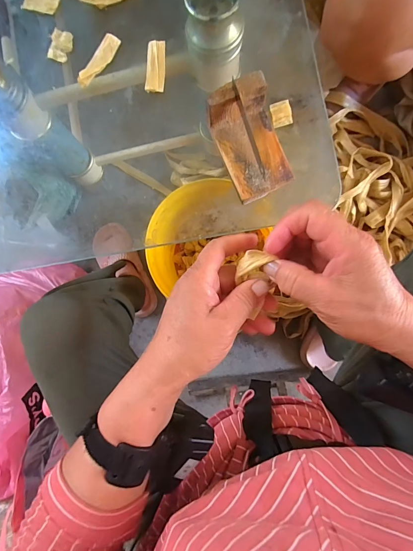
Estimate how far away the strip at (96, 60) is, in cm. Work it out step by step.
Opposite edges: (116, 37), (82, 86)
Actual span: about 7.4 cm
Apparent span = sqrt((116 - 82)^2 + (86 - 37)^2) = 60 px
Focal length: about 310 px
Distance = focal length * actual span / apparent span = 310 * 7.4 / 60 = 38.2 cm
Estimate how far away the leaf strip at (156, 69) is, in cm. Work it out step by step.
Opposite edges: (158, 41), (154, 93)
Actual span: about 6.3 cm
Apparent span = sqrt((158 - 154)^2 + (93 - 41)^2) = 52 px
Distance = focal length * actual span / apparent span = 310 * 6.3 / 52 = 37.6 cm
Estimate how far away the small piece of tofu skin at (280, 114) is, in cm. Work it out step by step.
Opposite edges: (278, 101), (284, 126)
Actual span: about 2.9 cm
Apparent span = sqrt((284 - 278)^2 + (126 - 101)^2) = 26 px
Distance = focal length * actual span / apparent span = 310 * 2.9 / 26 = 34.6 cm
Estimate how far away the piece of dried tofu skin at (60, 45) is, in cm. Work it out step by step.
Opposite edges: (65, 31), (56, 61)
Actual span: about 4.0 cm
Apparent span = sqrt((65 - 56)^2 + (61 - 31)^2) = 31 px
Distance = focal length * actual span / apparent span = 310 * 4.0 / 31 = 40.0 cm
